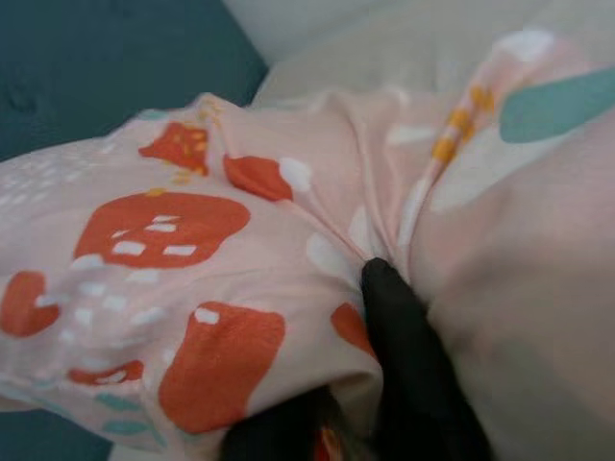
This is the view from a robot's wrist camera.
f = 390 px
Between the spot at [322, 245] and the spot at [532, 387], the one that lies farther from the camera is the spot at [322, 245].
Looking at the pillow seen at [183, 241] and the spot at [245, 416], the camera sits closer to the spot at [245, 416].
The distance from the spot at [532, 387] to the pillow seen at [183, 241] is 7.7 cm.
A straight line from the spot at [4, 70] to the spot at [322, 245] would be 52.5 cm long.
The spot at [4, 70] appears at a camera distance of 44.0 cm.
